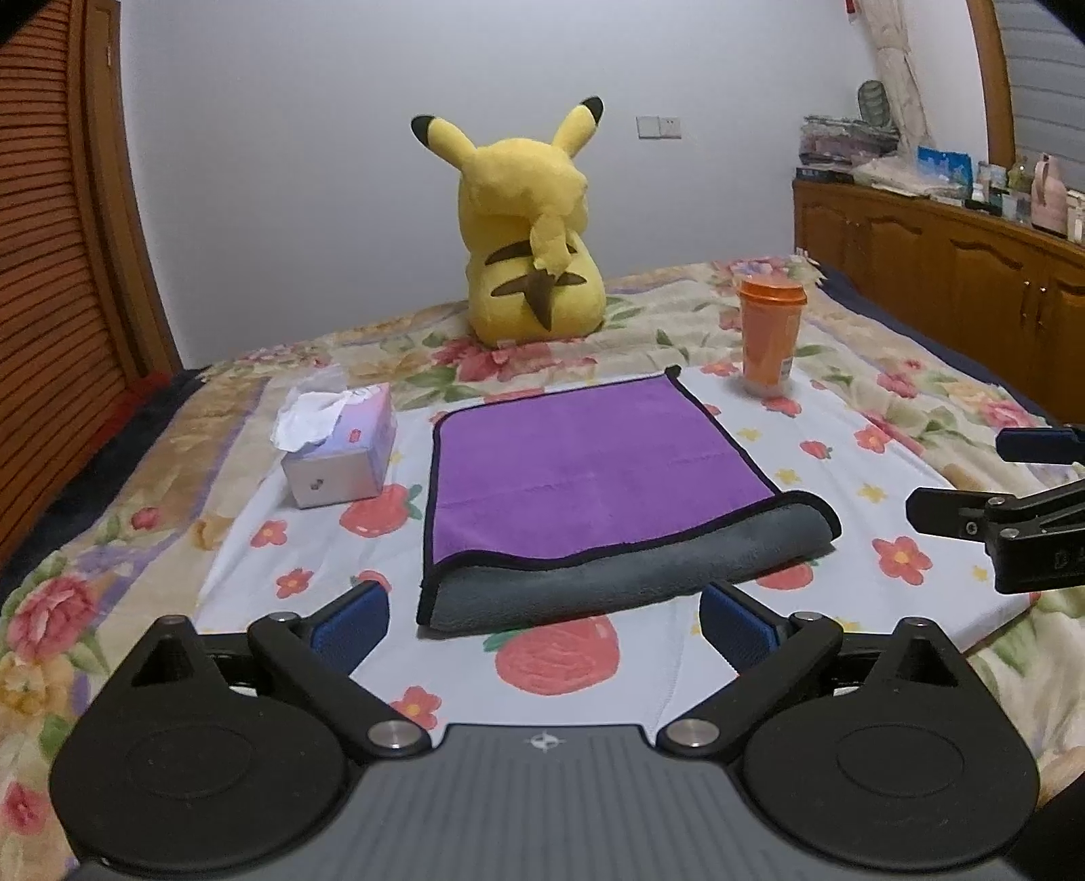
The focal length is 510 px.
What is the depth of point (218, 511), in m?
0.483
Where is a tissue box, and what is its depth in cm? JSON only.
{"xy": [337, 469], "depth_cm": 43.5}
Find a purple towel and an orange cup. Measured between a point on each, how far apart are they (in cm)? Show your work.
Purple towel: pixel (559, 475), depth: about 45.1 cm
Orange cup: pixel (774, 301), depth: about 48.0 cm
Gap across the image: about 29.6 cm
Depth gap = 48.0 - 45.1 = 2.9 cm
Straight-line distance = sqrt(gap across the image^2 + depth gap^2) = sqrt(29.6^2 + 2.9^2) = 29.7 cm
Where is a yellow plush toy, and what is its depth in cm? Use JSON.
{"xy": [533, 276], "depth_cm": 72.5}
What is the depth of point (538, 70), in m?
1.325
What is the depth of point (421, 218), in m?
1.546
